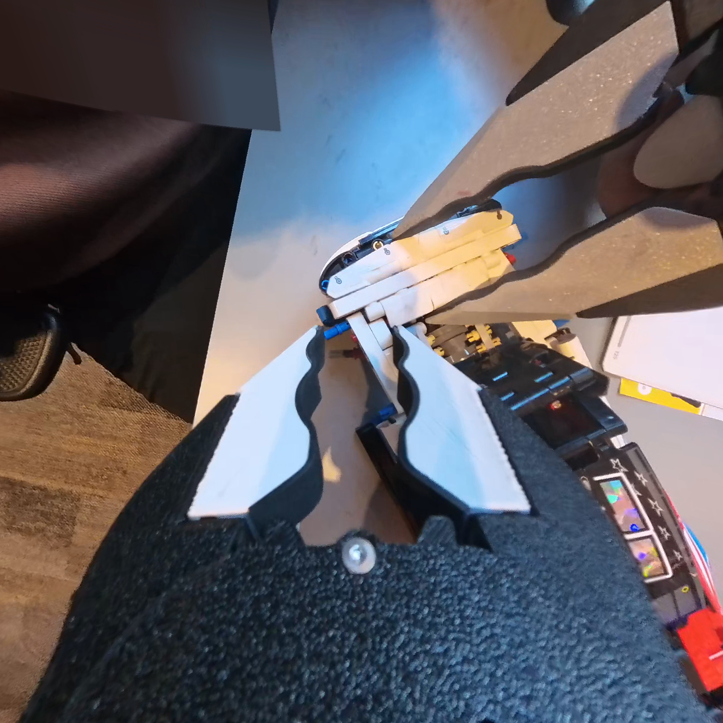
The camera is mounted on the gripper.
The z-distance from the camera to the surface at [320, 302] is 8 in.
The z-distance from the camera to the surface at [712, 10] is 3 in.
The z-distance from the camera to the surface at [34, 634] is 34 in.
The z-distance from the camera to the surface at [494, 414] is 3 in.
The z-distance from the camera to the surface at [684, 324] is 7 in.
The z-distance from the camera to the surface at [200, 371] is 11 in.
